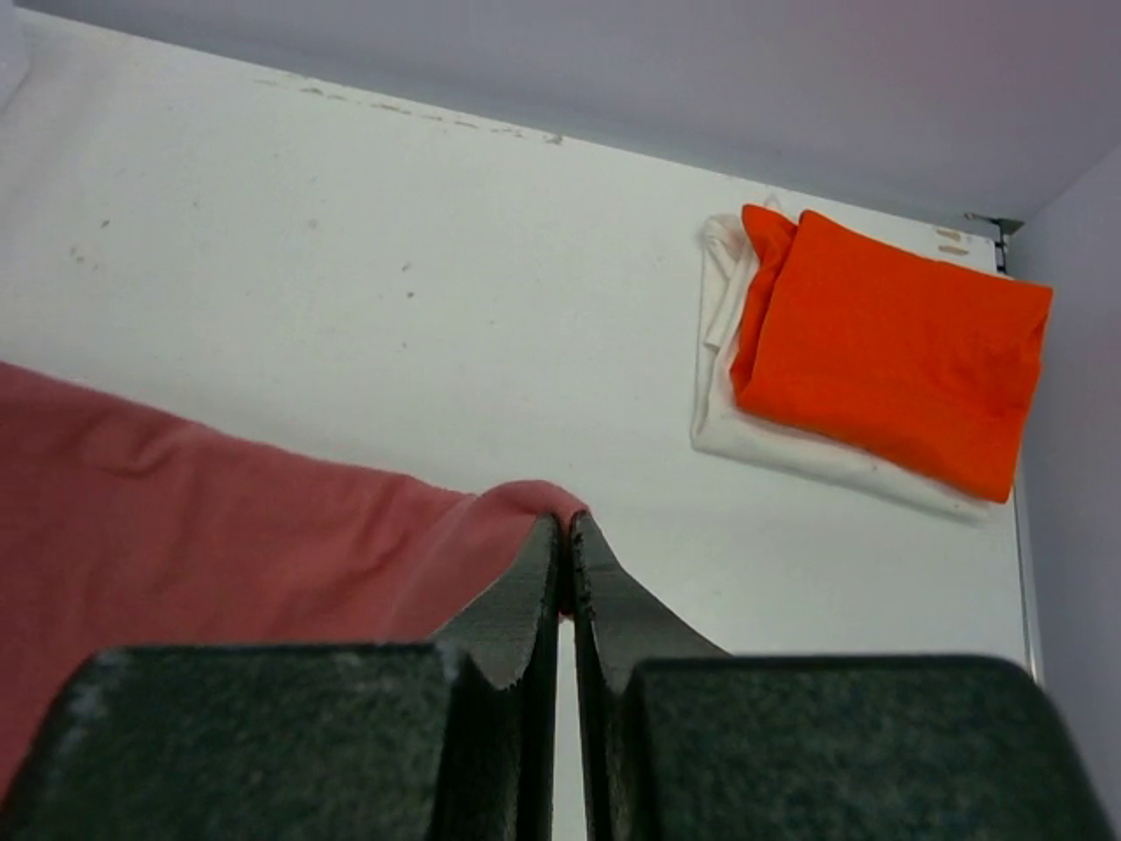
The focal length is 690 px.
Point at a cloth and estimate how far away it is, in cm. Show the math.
Location: (901, 354)
Edges: (747, 306), (1030, 398)
Span in pixels = sqrt((1030 - 747)^2 + (398 - 306)^2) = 298 px
Actual span: about 23.5 cm
Distance = focal length * actual span / span in pixels = 690 * 23.5 / 298 = 54.4 cm
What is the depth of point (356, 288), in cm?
56.8
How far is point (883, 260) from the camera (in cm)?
57.8
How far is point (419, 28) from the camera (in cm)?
60.6
